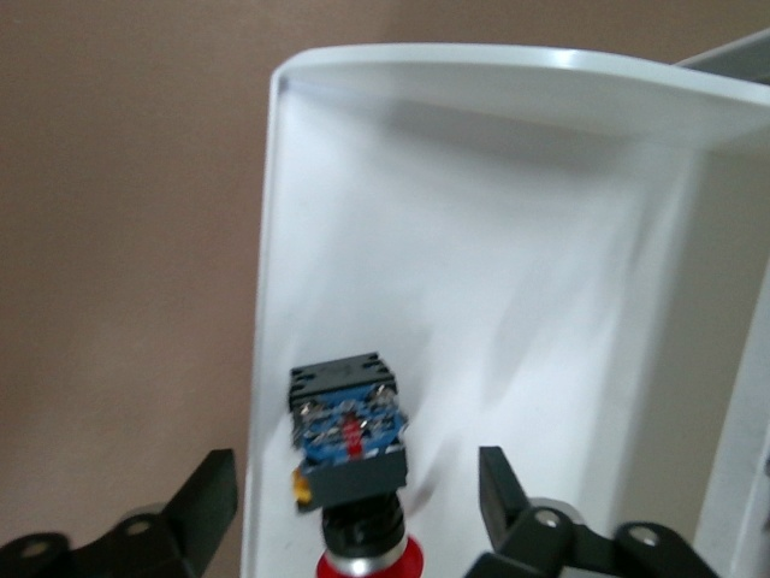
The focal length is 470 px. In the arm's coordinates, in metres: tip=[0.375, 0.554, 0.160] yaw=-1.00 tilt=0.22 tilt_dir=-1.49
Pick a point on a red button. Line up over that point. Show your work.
Red button: pixel (351, 449)
Going straight down, the gripper lands at: (357, 460)
Offset right in the picture ≈ -0.004 m
Offset up in the picture ≈ 0.014 m
Picture right, in the arm's axes = (cos(yaw), sin(yaw)) = (cos(-1.00), sin(-1.00)) = (0.540, -0.841)
Picture up, in the arm's axes = (-sin(yaw), cos(yaw)) = (0.841, 0.540)
Move = offset right × picture right + offset up × picture up = -0.004 × (0.540, -0.841) + 0.014 × (0.841, 0.540) = (0.010, 0.011) m
New position = tip + move = (0.375, 0.554) + (0.010, 0.011) = (0.385, 0.565) m
Distance to move = √(0.010² + 0.011²) = 0.015 m
Lined up already (within 0.02 m)? 0.015 < 0.02, so yes
